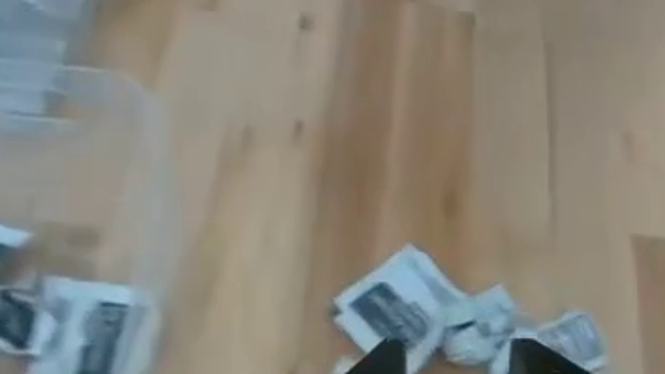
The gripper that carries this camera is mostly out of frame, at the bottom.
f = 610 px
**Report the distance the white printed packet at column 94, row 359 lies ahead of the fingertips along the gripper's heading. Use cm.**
13.2

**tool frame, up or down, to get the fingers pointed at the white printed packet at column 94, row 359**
down

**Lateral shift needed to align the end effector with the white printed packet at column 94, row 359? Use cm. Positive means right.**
-14.3

